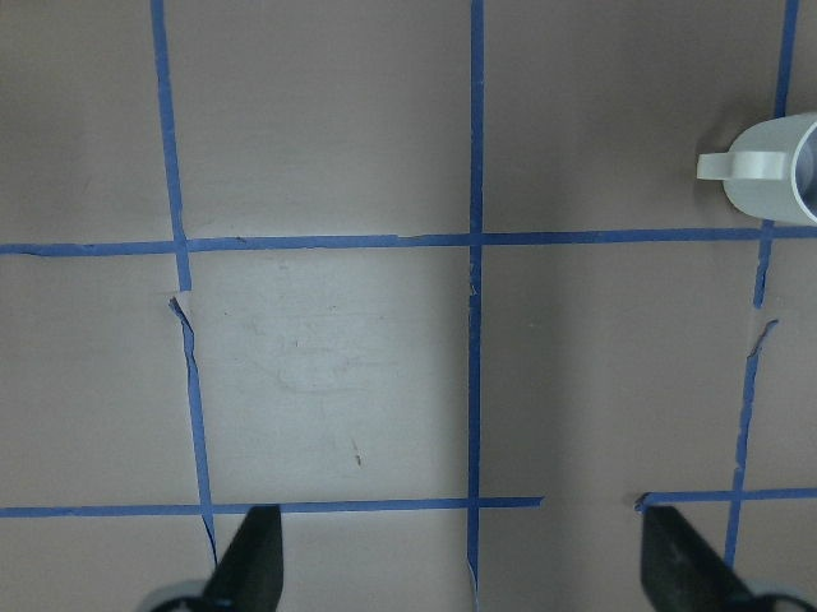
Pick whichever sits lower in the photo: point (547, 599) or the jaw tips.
Point (547, 599).
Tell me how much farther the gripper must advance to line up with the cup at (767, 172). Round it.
0.25 m.
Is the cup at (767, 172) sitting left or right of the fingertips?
Right.
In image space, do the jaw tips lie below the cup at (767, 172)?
Yes.
